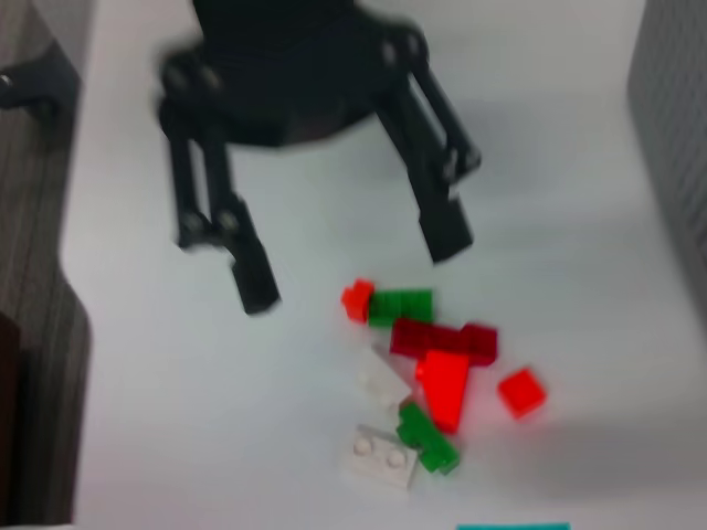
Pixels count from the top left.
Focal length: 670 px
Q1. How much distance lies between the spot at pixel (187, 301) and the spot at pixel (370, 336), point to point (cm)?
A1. 10.4 cm

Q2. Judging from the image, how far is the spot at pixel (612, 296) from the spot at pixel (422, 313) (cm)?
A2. 9.6 cm

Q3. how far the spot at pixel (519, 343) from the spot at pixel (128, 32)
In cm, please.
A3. 35.0 cm

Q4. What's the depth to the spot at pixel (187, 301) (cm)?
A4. 36.9 cm

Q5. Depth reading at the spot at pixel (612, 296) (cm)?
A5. 34.0 cm

